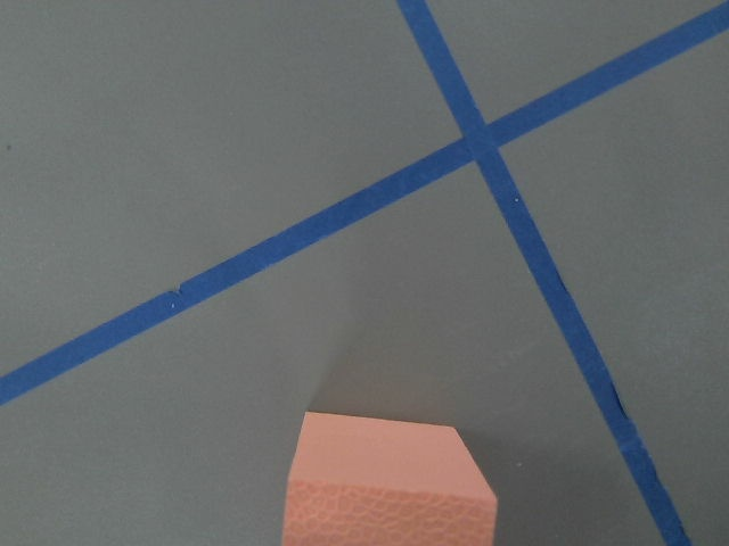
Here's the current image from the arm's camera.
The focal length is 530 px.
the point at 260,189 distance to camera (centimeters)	20.6
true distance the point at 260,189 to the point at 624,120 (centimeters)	14.5
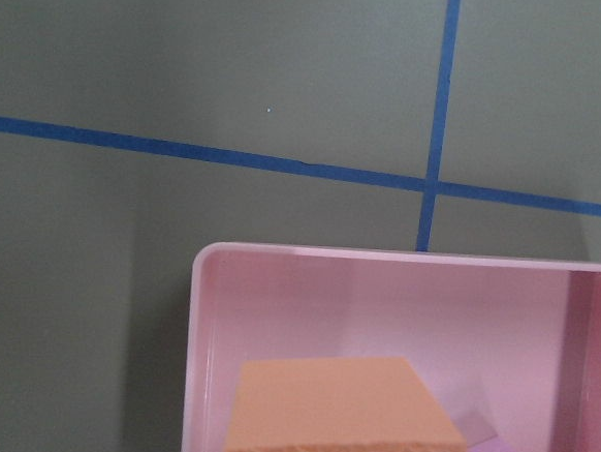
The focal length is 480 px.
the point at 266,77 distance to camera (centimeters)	34.2
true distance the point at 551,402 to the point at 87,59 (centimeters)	43.7
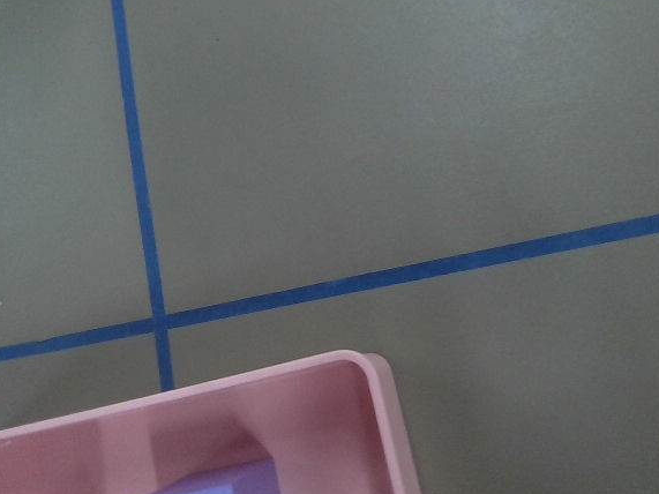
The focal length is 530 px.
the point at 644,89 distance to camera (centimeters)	30.6
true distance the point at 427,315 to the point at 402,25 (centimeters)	18.5
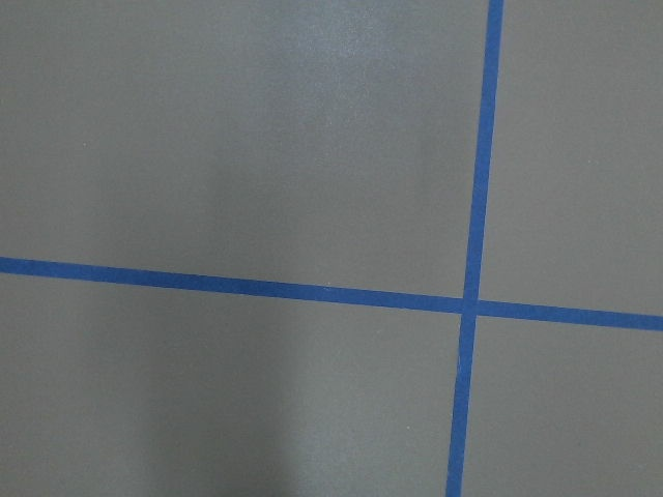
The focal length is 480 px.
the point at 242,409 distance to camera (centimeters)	31.4
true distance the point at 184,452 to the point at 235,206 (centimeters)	16.4
